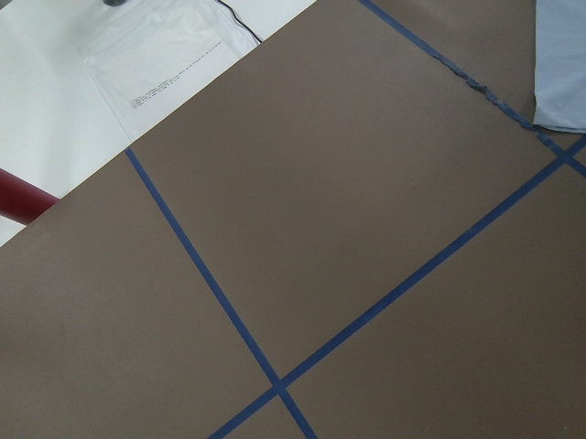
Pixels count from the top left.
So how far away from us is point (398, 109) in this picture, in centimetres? Estimated at 53.4 cm.
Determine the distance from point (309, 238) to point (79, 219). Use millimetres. roughly 326 mm
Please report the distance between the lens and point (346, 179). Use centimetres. 51.8 cm from the camera.
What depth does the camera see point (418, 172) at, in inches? I'd say 19.7 in.
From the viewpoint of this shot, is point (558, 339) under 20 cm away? No
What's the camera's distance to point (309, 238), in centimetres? 50.4 cm from the camera.
